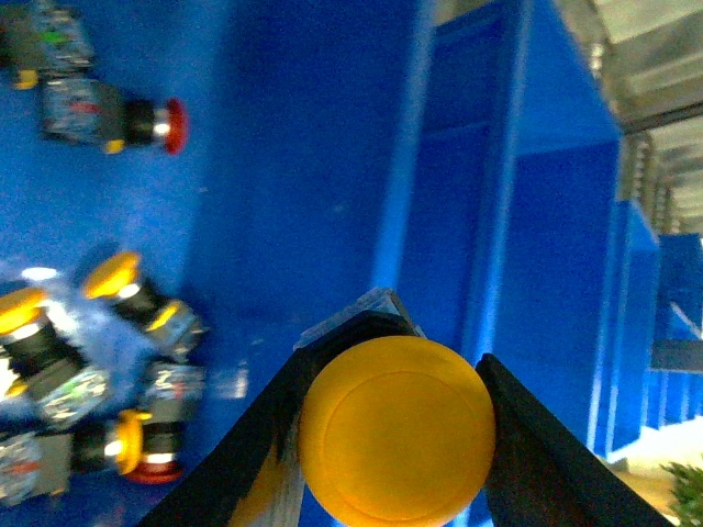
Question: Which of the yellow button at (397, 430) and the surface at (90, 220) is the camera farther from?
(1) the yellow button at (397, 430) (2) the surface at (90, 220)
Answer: 2

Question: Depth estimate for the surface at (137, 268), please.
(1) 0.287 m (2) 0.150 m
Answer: 1

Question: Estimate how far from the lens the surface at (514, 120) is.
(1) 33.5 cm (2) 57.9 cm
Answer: 1

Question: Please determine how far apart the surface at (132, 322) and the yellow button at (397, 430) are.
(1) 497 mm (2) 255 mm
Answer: 2

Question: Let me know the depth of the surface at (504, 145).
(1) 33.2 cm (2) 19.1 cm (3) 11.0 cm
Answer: 1

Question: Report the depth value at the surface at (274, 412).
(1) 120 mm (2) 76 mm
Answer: 2

